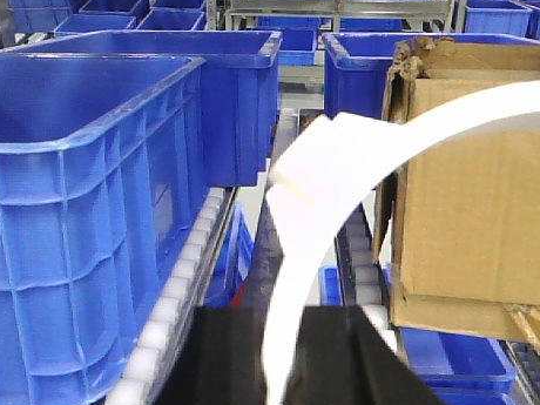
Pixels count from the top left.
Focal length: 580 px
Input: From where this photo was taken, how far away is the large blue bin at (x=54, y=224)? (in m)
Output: Maybe 0.332 m.
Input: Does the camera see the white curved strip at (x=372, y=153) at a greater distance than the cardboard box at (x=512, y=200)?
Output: No
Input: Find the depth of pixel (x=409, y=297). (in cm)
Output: Looks like 43.1 cm.
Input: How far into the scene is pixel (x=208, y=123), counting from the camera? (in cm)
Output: Looks like 74.7 cm.
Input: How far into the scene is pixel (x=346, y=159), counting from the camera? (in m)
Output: About 0.115 m.
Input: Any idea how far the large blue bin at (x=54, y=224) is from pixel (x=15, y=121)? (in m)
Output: Looks like 0.437 m.
